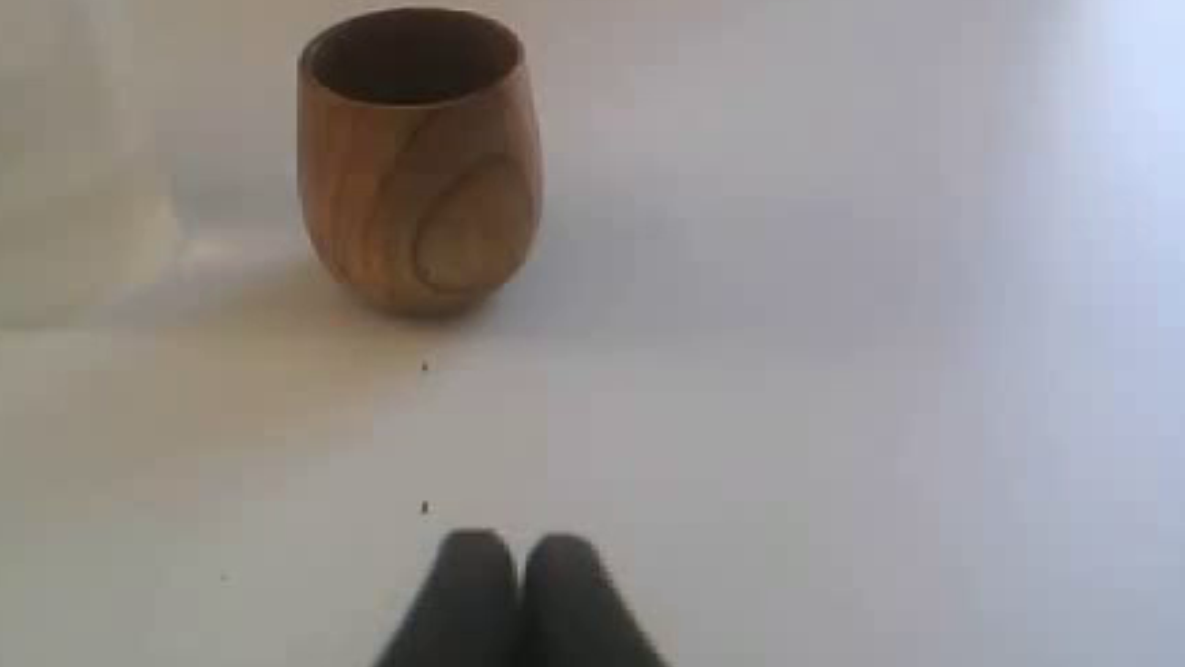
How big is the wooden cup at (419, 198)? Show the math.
Actual span ≈ 10.3 cm
Endpoints: (419, 9), (419, 314)
Span in the image = 314 - 9 = 305 px
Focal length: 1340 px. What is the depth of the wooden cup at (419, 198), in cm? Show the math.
Depth = focal length × actual span / span in the image = 1340 × 10.3 / 305 = 45.3 cm
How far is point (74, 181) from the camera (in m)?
0.440
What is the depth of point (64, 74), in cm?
41.9
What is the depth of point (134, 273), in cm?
47.8
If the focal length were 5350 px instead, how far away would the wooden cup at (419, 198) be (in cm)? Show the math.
Depth = focal length × actual span / span in the image = 5350 × 10.3 / 305 = 180.7 cm
